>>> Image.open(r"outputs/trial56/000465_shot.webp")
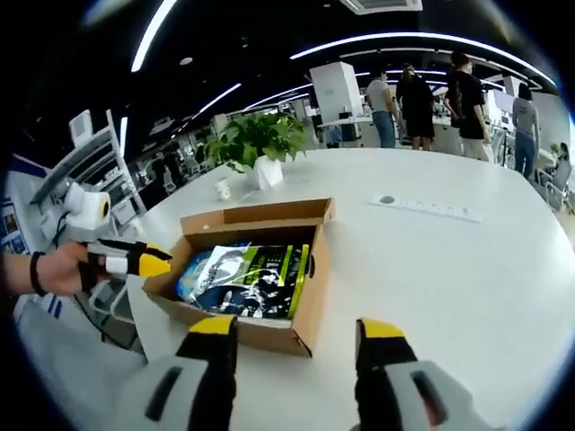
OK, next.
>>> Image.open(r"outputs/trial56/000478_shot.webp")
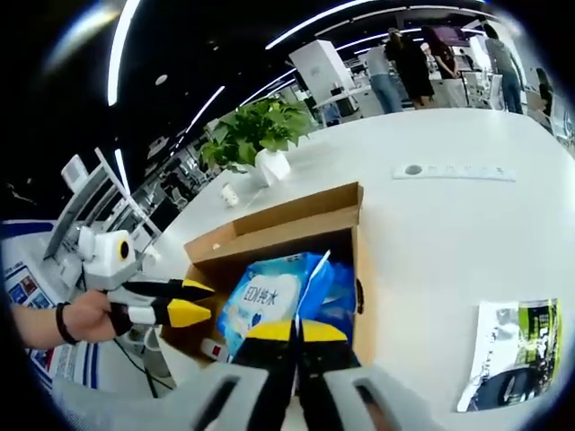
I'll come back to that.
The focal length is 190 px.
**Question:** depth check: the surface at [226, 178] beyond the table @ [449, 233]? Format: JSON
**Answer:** {"estimate": true}

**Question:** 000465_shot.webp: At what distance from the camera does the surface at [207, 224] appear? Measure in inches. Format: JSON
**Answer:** {"estimate_in": 16.9}

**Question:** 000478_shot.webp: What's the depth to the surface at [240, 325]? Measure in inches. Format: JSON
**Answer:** {"estimate_in": 6.1}

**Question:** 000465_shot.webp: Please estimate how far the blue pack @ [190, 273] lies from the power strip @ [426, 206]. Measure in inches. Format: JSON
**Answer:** {"estimate_in": 21.4}

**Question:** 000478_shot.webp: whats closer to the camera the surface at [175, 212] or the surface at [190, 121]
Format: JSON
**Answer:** {"estimate": "surface at [175, 212]"}

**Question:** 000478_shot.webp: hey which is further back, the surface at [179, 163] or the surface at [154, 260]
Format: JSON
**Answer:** {"estimate": "surface at [179, 163]"}

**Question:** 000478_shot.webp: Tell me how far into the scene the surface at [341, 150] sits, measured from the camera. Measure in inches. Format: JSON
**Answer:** {"estimate_in": 23.5}

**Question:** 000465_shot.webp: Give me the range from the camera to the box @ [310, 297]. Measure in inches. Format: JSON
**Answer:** {"estimate_in": 7.5}

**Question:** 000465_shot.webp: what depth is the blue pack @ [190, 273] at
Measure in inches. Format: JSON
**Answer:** {"estimate_in": 13.0}

